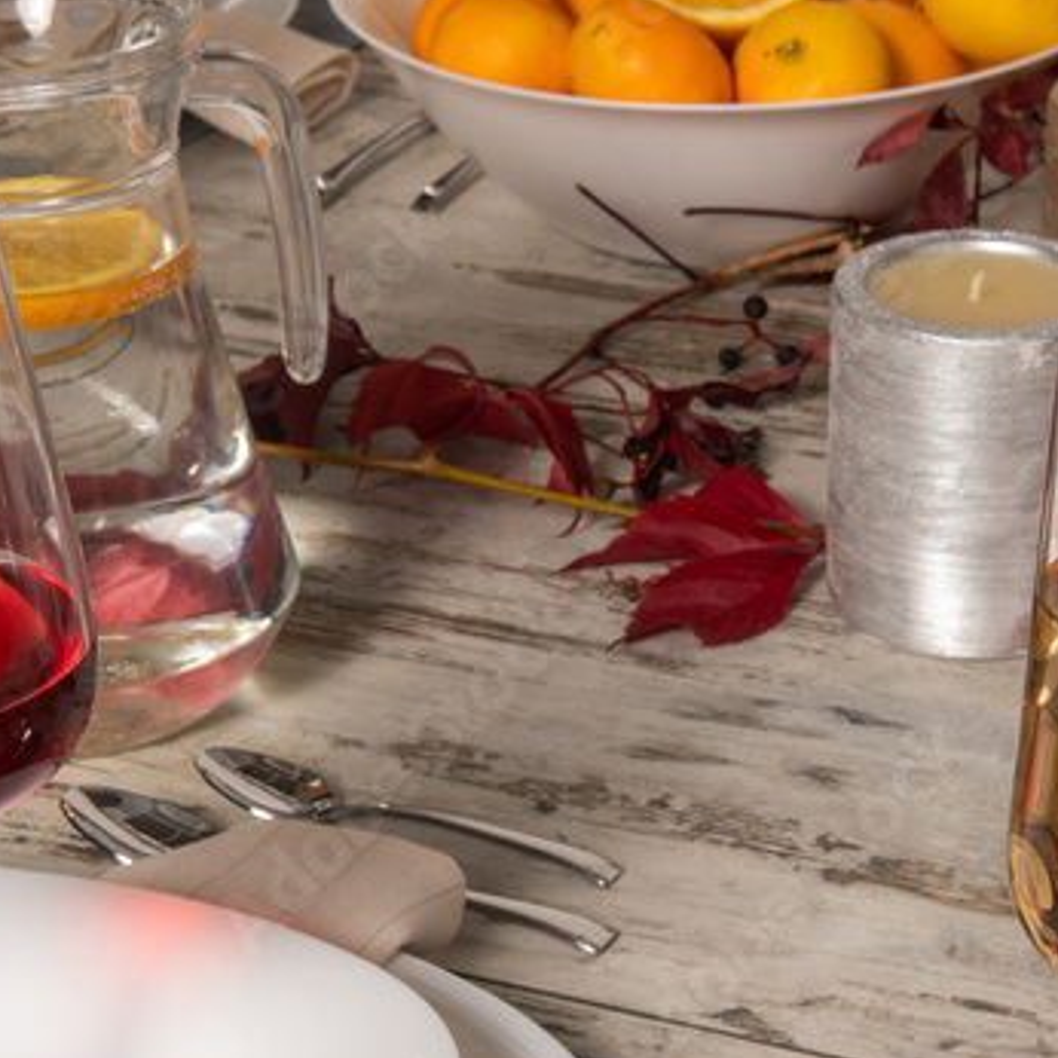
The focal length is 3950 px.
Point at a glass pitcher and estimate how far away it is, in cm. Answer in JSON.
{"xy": [93, 267], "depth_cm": 91.5}
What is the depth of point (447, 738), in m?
0.966
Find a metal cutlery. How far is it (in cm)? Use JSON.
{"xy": [184, 824], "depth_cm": 91.1}
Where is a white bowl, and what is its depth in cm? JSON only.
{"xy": [668, 139], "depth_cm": 114.4}
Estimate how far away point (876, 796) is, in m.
0.946
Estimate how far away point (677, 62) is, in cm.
113.2
